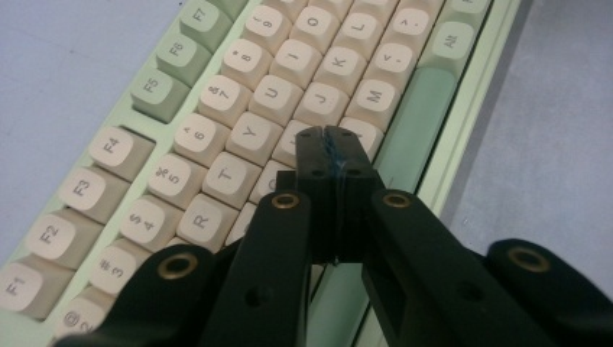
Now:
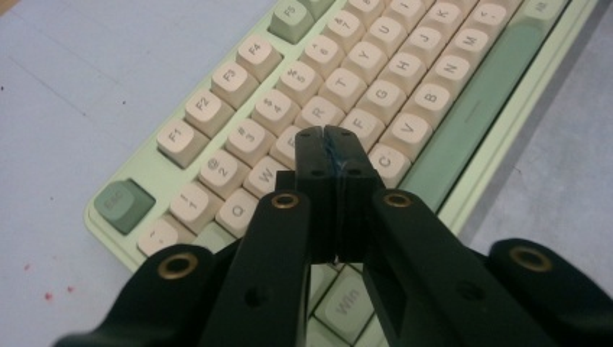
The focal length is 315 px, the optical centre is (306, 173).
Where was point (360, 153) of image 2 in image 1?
on the gripper
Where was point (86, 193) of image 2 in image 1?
out of view
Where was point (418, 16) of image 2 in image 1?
[312, 68]
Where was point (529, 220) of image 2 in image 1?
hidden
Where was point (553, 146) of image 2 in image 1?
[486, 201]
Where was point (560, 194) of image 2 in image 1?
hidden
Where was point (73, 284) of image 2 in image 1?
out of view
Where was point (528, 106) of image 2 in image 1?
[451, 169]
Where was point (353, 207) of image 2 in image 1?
on the gripper
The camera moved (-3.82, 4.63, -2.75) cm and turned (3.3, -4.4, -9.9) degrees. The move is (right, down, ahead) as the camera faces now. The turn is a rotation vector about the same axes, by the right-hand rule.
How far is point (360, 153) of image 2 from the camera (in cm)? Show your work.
Match in image 1: it moves with the camera, so can't triangulate
Depth ≈ 9.6 cm
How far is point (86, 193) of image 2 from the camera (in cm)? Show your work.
Match in image 1: out of view, so can't triangulate
Depth ≈ 18.3 cm
